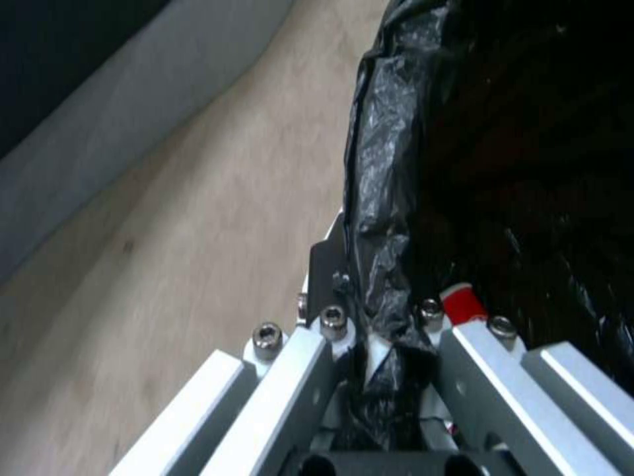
Operator: The point at 74,157 and the point at 118,385: distance?
Options: 0.03 meters | 0.15 meters | 0.31 meters | 0.07 meters
Robot: 0.31 meters
Operator: What distance is the point at 102,338 from the camera at?
Options: 2.31 meters | 1.08 meters | 0.50 meters
Robot: 0.50 meters
Operator: whether the point at 170,91 is farther from the viewer than the point at 74,157
Options: Yes | No
Robot: Yes
Operator: From this vantage point, how far off is the point at 118,385?
Options: 0.30 meters | 0.47 meters
Robot: 0.47 meters
Operator: What is the distance between the camera and the point at 45,213?
Options: 0.56 meters | 1.09 meters
Robot: 0.56 meters
